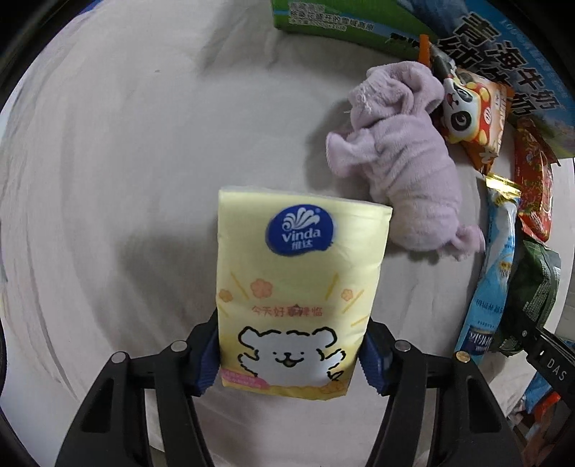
The camera is separated from the cloth at (403, 165) by 4 inches.
The estimated depth of the spot at (423, 254) from the camera is 5 inches.
The estimated depth of the pale yellow tissue pack at (298, 287) from the camera is 3 inches.
The image puts the spot at (309, 305) at a depth of 3 inches.
